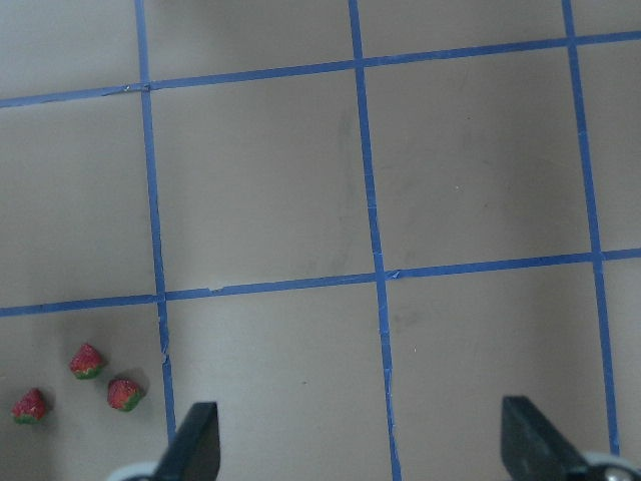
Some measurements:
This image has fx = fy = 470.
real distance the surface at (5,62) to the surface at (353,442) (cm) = 57.7
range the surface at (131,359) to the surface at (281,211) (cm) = 23.3
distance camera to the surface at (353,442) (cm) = 50.7
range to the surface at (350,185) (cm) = 51.1
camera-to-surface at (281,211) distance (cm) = 51.3
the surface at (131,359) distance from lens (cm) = 51.5
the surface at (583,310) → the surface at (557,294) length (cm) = 3.3
